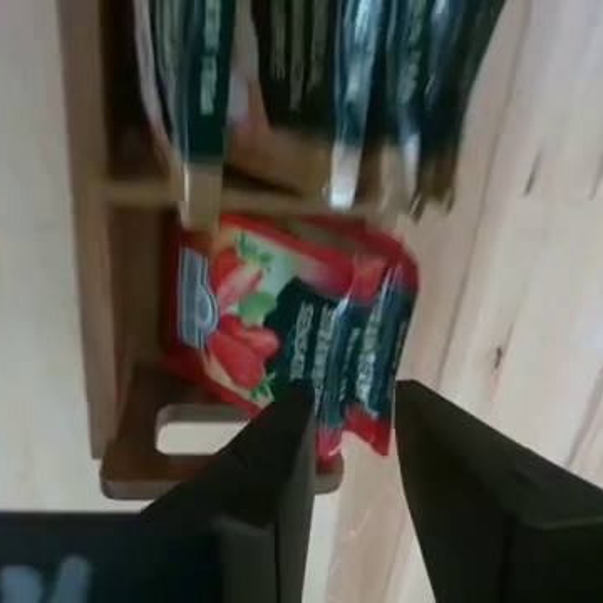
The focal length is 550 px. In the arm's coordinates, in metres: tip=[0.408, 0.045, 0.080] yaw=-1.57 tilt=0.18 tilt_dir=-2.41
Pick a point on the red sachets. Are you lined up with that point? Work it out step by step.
Red sachets: at (267, 319)
Going straight down, the gripper lands at: (330, 318)
Gap right in the picture: about -0.015 m
Gap up in the picture: about -0.005 m
Picture right, in the arm's axes = (cos(yaw), sin(yaw)) = (cos(-1.57), sin(-1.57)) = (0.001, -1.000)
Picture up, in the arm's axes = (-sin(yaw), cos(yaw)) = (1.000, 0.001)
Move = gap right * picture right + gap up * picture up = -0.015 * (0.001, -1.000) + (-0.005) * (1.000, 0.001) = (-0.005, 0.015) m
New position = tip + move = (0.408, 0.045) + (-0.005, 0.015) = (0.403, 0.060) m
Length of the move = sqrt((-0.005)^2 + 0.015^2) = 0.016 m
Lined up (within 0.02 m)? 0.016 < 0.02, so yes
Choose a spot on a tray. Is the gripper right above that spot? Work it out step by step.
Tray: at (128, 461)
Going straight down, the gripper lands at: (330, 318)
Gap right in the picture: about -0.056 m
Gap up in the picture: about -0.043 m
Picture right, in the arm's axes = (cos(yaw), sin(yaw)) = (cos(-1.57), sin(-1.57)) = (0.001, -1.000)
Picture up, in the arm's axes = (-sin(yaw), cos(yaw)) = (1.000, 0.001)
Move = gap right * picture right + gap up * picture up = -0.056 * (0.001, -1.000) + (-0.043) * (1.000, 0.001) = (-0.043, 0.056) m
New position = tip + move = (0.408, 0.045) + (-0.043, 0.056) = (0.365, 0.101) m
Length of the move = sqrt((-0.043)^2 + 0.056^2) = 0.071 m
Lined up (within 0.02 m)? 0.071 >= 0.02, so no
